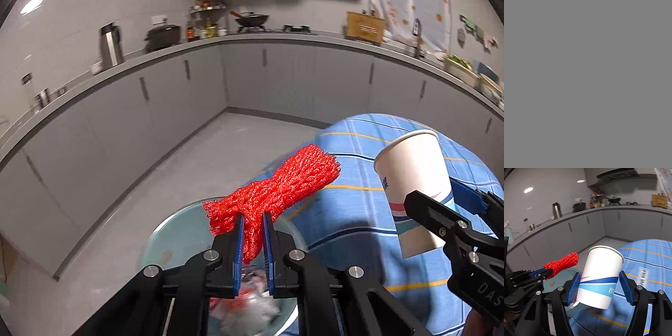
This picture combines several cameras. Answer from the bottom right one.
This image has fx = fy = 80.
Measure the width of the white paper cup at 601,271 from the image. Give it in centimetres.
4.9 cm
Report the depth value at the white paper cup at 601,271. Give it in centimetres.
9.5 cm
